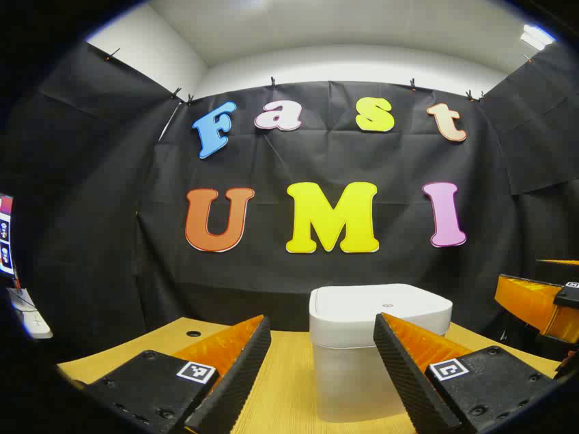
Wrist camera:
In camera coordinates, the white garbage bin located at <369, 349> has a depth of 7.6 inches.
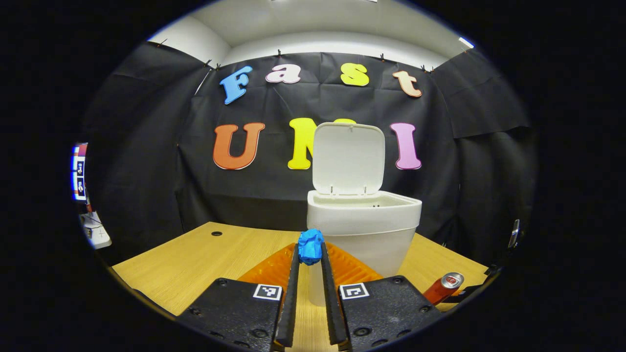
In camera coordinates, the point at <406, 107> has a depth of 29.3 inches.
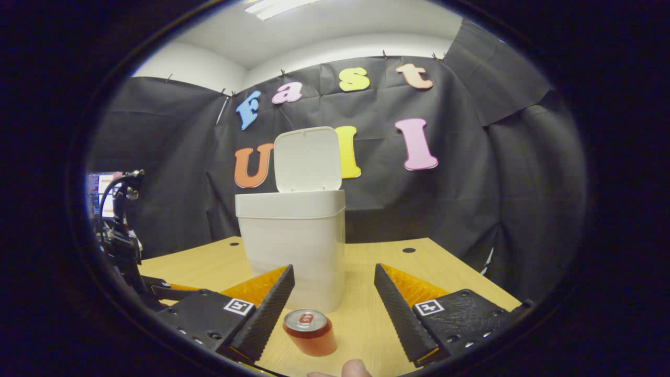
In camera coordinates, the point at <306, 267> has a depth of 10.1 inches.
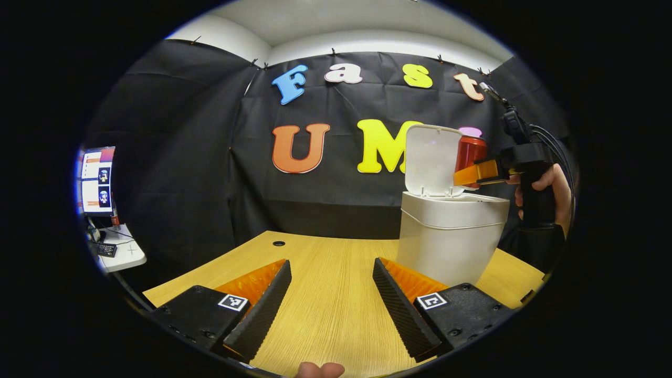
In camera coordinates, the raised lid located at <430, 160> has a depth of 14.4 inches.
